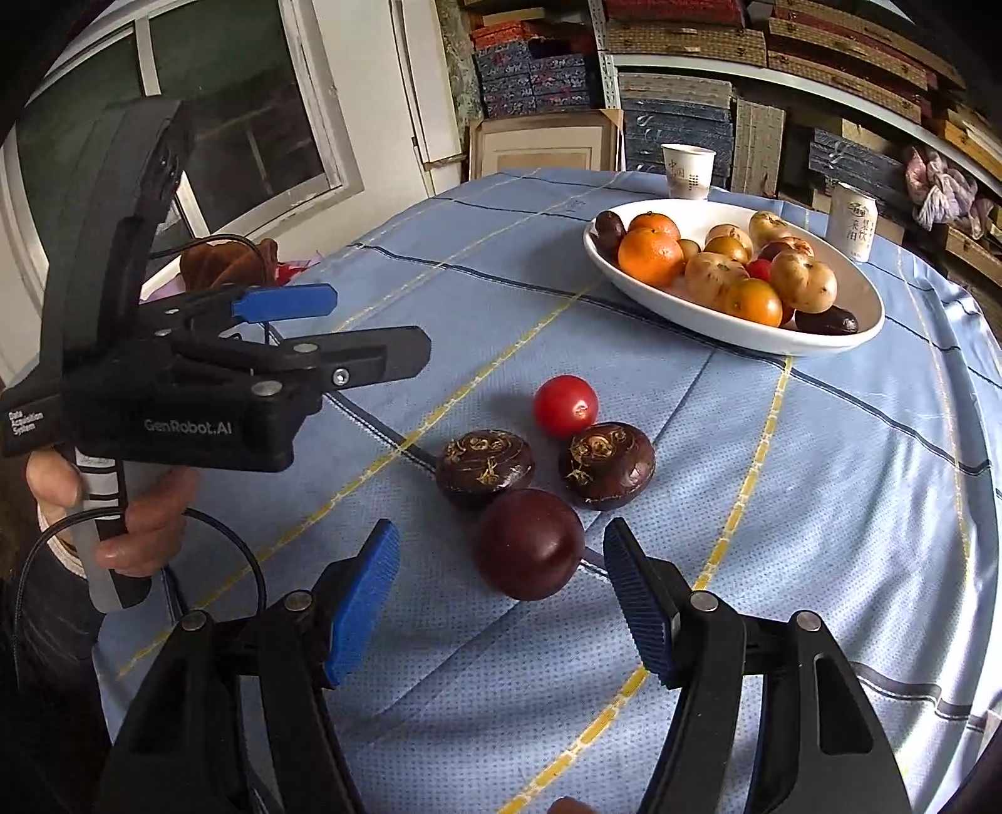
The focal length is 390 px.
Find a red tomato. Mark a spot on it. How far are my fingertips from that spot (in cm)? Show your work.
Where the fingertips would meet: pixel (507, 533), depth ~ 12.9 cm
Red tomato: pixel (565, 405), depth ~ 16.9 cm
Ahead = object depth - fingertip depth = 16.9 - 12.9 = 4.0 cm
Right of the fingertips ~ 2.6 cm
Down from the fingertips ~ -4.6 cm
Total distance = sqrt(ahead**2 + right**2 + down**2) = sqrt(4.0**2 + 2.6**2 + (-4.6)**2) = 6.6 cm
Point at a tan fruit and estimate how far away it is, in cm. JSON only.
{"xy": [805, 283], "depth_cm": 15.6}
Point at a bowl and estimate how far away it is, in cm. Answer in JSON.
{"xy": [694, 218], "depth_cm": 31.8}
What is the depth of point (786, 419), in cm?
16.8
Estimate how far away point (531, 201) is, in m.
0.464
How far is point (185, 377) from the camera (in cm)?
7.2
